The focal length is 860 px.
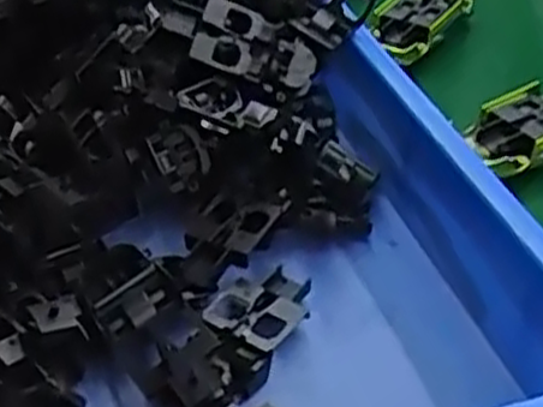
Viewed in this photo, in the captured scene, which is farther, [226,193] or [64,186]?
[226,193]

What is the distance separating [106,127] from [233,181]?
8.4 cm

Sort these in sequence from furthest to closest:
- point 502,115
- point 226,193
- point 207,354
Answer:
point 502,115
point 226,193
point 207,354

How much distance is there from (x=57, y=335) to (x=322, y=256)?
0.164 metres

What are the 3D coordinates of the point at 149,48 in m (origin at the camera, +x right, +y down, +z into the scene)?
(-0.078, -0.099, 0.543)

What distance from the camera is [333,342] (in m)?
0.446

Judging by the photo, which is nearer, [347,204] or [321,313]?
[321,313]

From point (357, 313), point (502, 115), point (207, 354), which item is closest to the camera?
point (207, 354)

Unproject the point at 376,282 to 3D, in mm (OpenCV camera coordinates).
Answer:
(59, 45, 495)

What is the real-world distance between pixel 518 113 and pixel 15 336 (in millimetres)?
363

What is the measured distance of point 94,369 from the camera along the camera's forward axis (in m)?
0.435

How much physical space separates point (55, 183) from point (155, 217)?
88 mm

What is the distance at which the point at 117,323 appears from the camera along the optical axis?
0.437 m

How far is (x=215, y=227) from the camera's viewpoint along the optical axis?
48.2 cm

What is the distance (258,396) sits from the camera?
1.406 feet

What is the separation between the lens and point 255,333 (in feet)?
1.449

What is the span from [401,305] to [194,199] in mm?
135

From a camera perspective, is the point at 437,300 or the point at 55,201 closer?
the point at 55,201

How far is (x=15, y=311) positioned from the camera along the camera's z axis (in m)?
0.440

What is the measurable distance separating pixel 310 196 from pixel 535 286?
147mm

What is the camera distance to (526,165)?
1.891ft

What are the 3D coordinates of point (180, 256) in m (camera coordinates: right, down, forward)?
(-0.051, 0.029, 0.480)

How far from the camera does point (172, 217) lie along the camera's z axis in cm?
51.7
